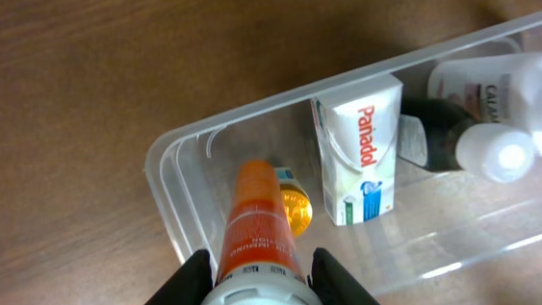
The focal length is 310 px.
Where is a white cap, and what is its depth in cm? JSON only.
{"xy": [496, 150], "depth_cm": 15.9}
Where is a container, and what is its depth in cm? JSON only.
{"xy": [466, 221], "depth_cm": 30.1}
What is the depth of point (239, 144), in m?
0.264
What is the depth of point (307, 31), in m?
0.249
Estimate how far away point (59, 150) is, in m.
0.254
